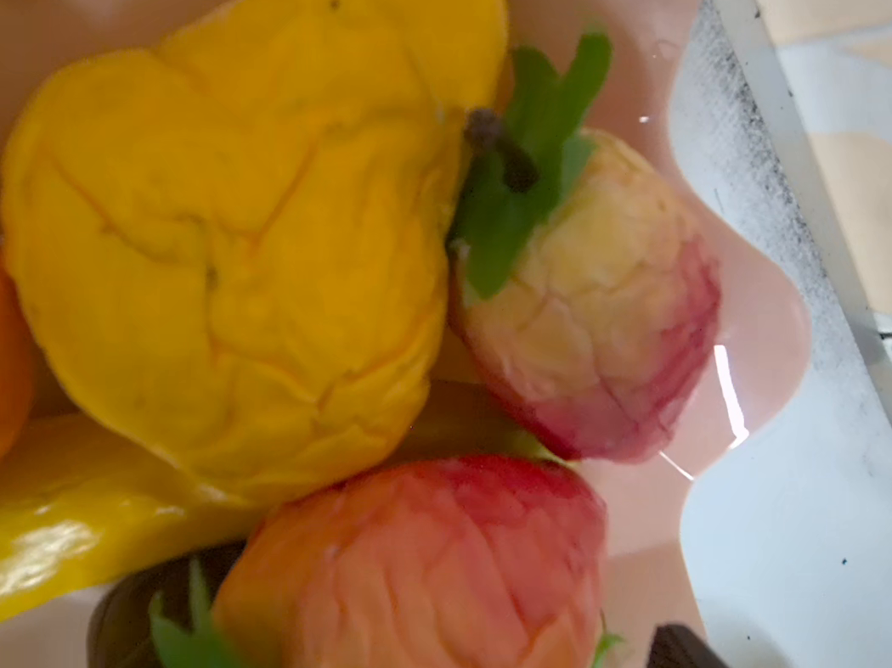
(1) Listing them left to right as the camera sees them, which should I name first, the crumpled yellow fruit seen at column 253, row 250 or the paler strawberry seen at column 594, row 301?
Solution: the crumpled yellow fruit
(2) If someone named the wrong side of the crumpled yellow fruit seen at column 253, row 250 for the paler strawberry seen at column 594, row 301 from the camera's view, which side would the error say: left or right?
Solution: left
